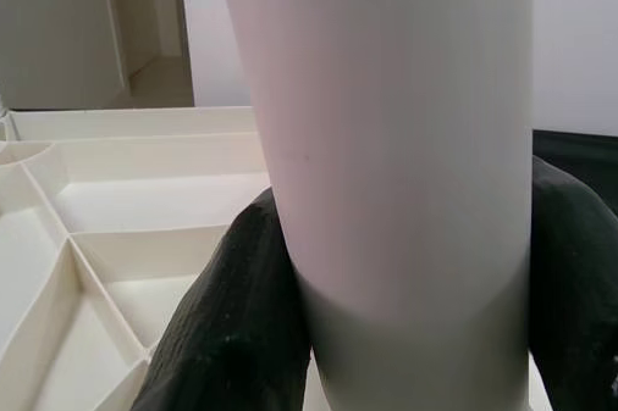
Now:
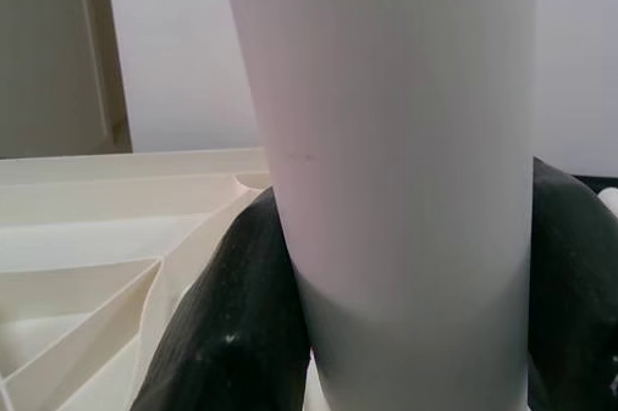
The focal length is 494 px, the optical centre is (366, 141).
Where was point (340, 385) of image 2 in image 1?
on the gripper
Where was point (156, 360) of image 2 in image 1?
on the gripper
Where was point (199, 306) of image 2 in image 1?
on the gripper
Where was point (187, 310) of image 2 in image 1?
on the gripper
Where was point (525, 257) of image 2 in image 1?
on the gripper
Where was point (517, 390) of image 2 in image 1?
on the gripper
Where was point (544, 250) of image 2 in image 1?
on the gripper
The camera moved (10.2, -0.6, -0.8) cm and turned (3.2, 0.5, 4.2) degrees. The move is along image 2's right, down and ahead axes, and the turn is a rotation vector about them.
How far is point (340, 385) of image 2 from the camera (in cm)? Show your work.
Match in image 1: it moves with the camera, so can't triangulate
Estimated depth: about 7.3 cm
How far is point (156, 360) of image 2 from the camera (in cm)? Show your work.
Match in image 1: it moves with the camera, so can't triangulate
Estimated depth: about 5.9 cm
